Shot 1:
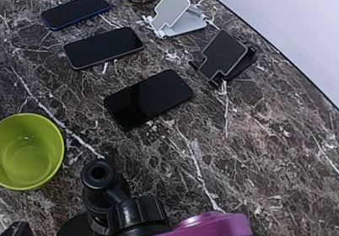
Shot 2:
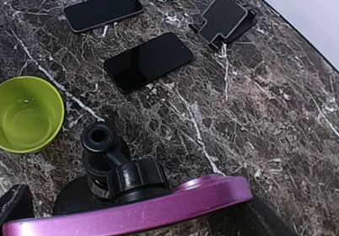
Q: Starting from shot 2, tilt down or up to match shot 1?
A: up
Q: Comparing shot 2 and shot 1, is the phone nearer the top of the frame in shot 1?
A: no
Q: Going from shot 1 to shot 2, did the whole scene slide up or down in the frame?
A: up
